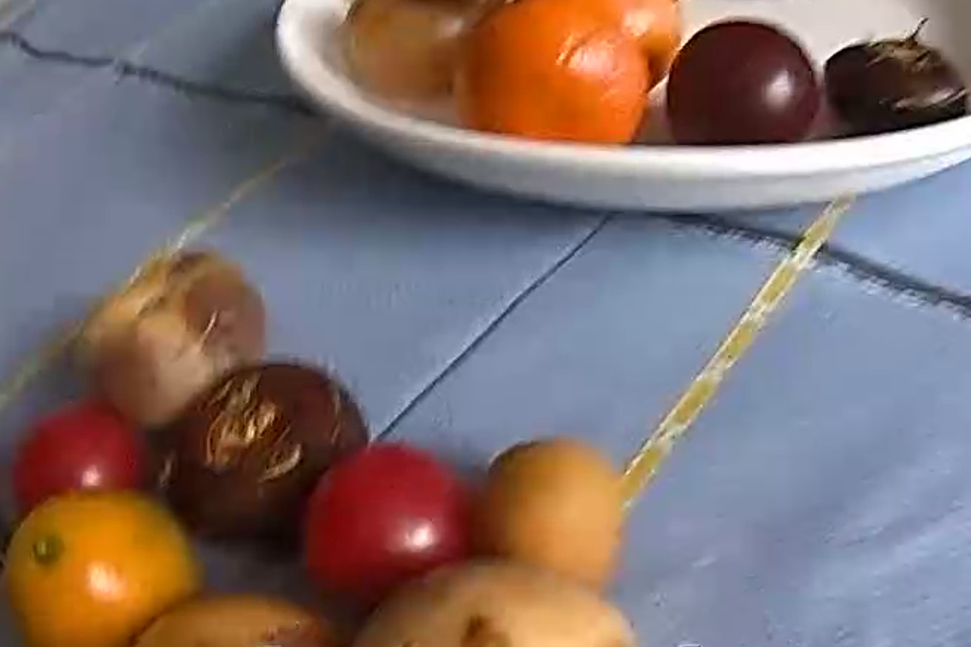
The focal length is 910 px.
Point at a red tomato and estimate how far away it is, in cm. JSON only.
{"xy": [392, 510], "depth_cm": 14.9}
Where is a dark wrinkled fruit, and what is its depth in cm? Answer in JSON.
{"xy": [878, 83], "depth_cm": 20.1}
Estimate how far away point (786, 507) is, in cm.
16.5
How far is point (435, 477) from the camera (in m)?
0.15
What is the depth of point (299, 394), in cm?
17.6
